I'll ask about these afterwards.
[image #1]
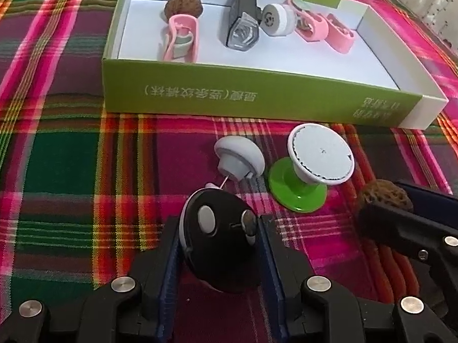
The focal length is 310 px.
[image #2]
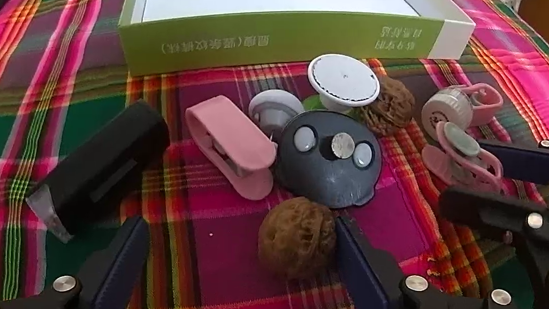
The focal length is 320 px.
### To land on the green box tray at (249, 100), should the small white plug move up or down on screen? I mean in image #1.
up

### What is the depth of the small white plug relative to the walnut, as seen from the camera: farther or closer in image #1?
closer

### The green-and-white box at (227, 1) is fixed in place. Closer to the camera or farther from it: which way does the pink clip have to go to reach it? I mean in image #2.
farther

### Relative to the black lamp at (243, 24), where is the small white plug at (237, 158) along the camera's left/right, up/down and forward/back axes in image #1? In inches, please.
0.4 inches to the left, 3.6 inches down and 2.6 inches back

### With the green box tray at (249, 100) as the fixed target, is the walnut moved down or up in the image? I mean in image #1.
down

